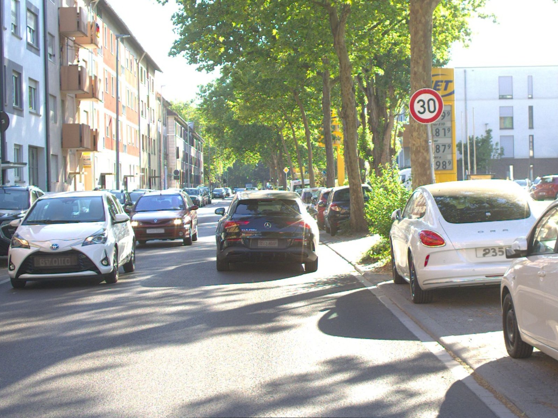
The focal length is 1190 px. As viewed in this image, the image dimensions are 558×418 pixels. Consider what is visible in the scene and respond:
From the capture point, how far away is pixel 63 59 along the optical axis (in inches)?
2167

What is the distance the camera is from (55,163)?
5175cm

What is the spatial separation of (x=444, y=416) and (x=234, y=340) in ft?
14.2

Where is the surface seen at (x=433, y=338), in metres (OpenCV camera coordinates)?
(1.65, 1.37, 12.75)

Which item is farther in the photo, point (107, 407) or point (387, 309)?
point (387, 309)

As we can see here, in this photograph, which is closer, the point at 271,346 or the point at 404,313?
the point at 271,346

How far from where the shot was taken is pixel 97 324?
553 inches

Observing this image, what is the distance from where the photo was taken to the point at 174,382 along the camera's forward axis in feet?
32.3

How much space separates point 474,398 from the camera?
9102 millimetres

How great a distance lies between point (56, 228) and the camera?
1956cm

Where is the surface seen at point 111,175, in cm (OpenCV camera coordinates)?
(-978, -192, 6950)

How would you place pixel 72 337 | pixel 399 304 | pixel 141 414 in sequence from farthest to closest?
pixel 399 304, pixel 72 337, pixel 141 414

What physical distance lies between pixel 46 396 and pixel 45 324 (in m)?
5.14

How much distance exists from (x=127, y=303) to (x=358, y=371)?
6517 millimetres

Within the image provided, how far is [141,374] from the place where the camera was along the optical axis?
10.1 meters

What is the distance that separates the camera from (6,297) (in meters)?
18.2

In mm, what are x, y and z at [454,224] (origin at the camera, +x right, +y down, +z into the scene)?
(2141, 193, 14600)

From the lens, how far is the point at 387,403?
29.3 feet

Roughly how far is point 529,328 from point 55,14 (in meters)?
44.6

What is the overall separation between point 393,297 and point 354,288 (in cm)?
138

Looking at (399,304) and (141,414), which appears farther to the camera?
(399,304)

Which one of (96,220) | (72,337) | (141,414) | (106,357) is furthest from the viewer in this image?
(96,220)

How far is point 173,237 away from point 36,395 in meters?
21.8
